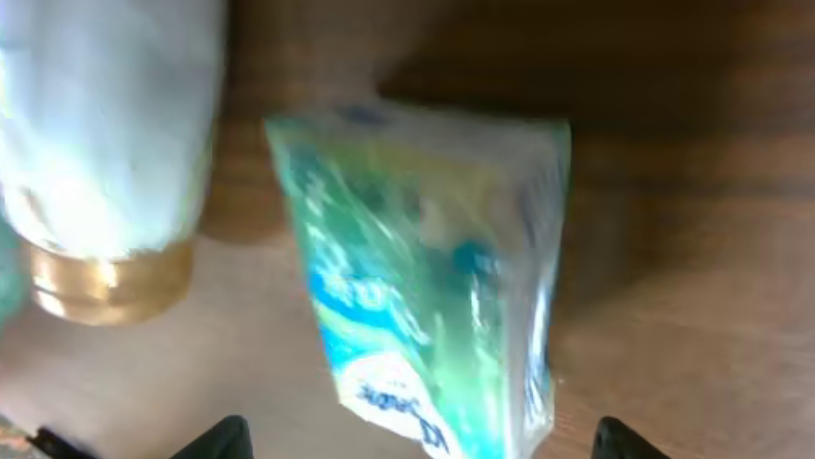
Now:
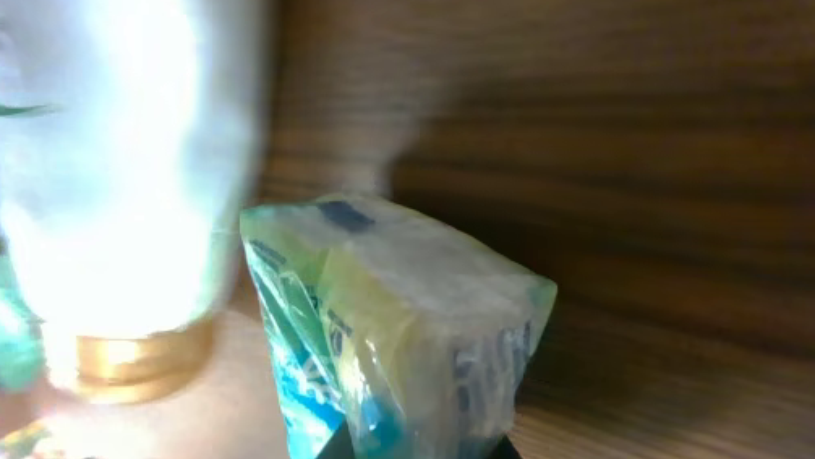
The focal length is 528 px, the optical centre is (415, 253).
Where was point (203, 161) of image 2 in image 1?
[177, 82]
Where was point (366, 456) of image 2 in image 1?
moved
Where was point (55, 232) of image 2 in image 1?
[41, 160]
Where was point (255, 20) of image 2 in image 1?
out of view
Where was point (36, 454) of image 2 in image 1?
out of view
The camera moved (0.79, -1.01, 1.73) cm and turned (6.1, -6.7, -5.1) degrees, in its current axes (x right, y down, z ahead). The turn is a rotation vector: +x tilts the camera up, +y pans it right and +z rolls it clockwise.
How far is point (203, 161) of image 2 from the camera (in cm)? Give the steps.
In image 1: (177, 82)
Lens distortion: small
Without the rotation = (177, 82) rotated by (-6.1, 6.7, 5.1) degrees = (266, 132)
Shift in x = 266 - 203 = 63 px
Pixels from centre = 266 - 415 = -149 px
Depth = (focal length · move right - pixels from centre · move ahead) / shift = (528 · 0.79 - (-149) · 1.73) / 63 = (417.12 - (-257.77)) / 63 = 674.89 / 63 = 10.7 cm
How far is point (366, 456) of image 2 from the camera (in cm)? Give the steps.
In image 1: it moved, so can't triangulate
Depth by eye ≈ 7.0 cm
